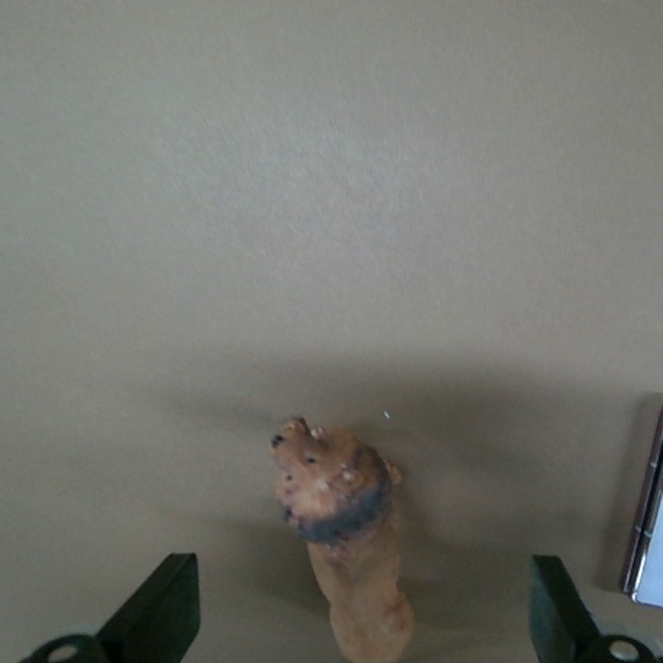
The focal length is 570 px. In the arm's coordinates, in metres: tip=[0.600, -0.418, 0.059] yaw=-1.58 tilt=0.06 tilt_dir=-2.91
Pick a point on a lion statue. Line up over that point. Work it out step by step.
Lion statue: pixel (346, 545)
Spot straight below the gripper: (367, 550)
Gap right in the image: about -0.006 m
Gap up in the image: about 0.004 m
Image right, in the arm's axes = (cos(yaw), sin(yaw)) = (cos(-1.58), sin(-1.58)) = (-0.009, -1.000)
Image up, in the arm's axes = (-sin(yaw), cos(yaw)) = (1.000, -0.009)
Move = gap right * image right + gap up * image up = -0.006 * (-0.009, -1.000) + 0.004 * (1.000, -0.009) = (0.004, 0.006) m
Target = tip + move = (0.600, -0.418) + (0.004, 0.006) = (0.604, -0.412) m
Length of the move = sqrt(0.004^2 + 0.006^2) = 0.007 m
Lined up to begin with (within 0.02 m)? 0.007 < 0.02, so yes
